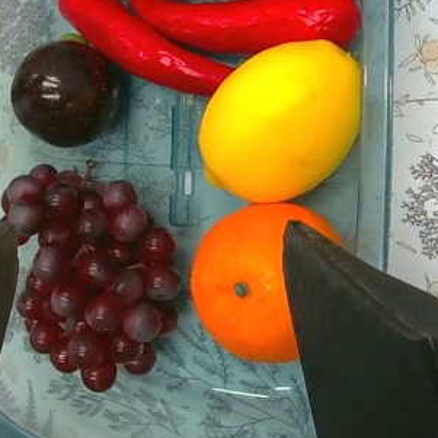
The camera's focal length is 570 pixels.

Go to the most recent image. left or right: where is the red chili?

Left

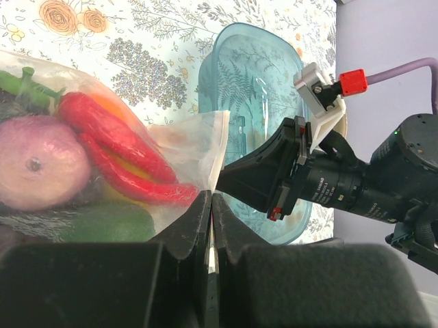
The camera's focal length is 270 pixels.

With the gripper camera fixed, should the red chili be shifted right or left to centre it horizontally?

Right

